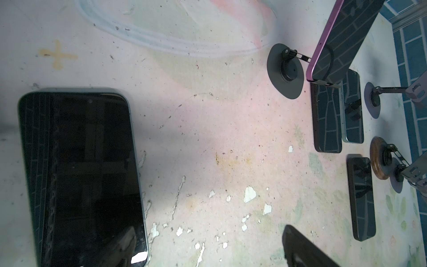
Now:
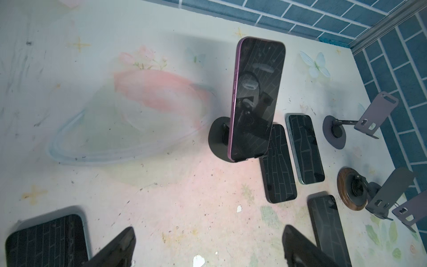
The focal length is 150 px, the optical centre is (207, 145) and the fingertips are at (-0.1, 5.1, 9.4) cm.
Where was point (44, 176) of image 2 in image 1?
[72, 35]
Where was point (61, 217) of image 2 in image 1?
[101, 95]
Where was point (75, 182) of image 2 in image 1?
[116, 58]
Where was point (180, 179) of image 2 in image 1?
[237, 98]
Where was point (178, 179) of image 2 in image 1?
[235, 97]
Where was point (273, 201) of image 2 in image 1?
[321, 149]
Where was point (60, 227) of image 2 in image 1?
[98, 107]
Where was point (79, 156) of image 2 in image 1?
[122, 26]
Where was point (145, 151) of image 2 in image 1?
[201, 51]
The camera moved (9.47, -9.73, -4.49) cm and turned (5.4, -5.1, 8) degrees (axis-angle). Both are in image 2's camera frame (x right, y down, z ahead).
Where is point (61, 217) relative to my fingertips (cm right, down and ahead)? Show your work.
Same point in image 1: (101, 95)
Lens distortion: small, but non-square pixels can throw off triangulation
Depth ≈ 18.3 cm
Right of the camera ≈ -17.9 cm
Down from the camera ≈ 8.1 cm
From the fingertips = (right, down, depth) - fingertips = (-17.9, 8.1, 18.3) - (-0.1, 5.1, 9.4) = (-17.8, 3.0, 8.9) cm
Would the fingertips close on that exact spot? no
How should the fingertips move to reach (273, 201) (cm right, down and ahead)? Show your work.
Same point in image 1: (321, 149)
Lens distortion: small
With the camera's turn undone = (321, 149) rotated by (-5.4, 5.1, -8) degrees = (344, 146)
Shift in x = 344 - 273 = 71 px
Pixels from centre = 344 - 207 = 137 px
Depth = (focal length × move right - pixels from centre × move ahead) / shift = (150 × 9.47 - 137 × (-4.49)) / 71 = (1420.5 - (-615.13)) / 71 = 2035.63 / 71 = 28.7 cm
Right of the camera ≈ 12.5 cm
Down from the camera ≈ 9.9 cm
From the fingertips = (right, down, depth) - fingertips = (12.5, 9.9, 28.7) - (-0.1, 5.1, 9.4) = (12.6, 4.8, 19.3) cm
Would the fingertips close on that exact spot? no
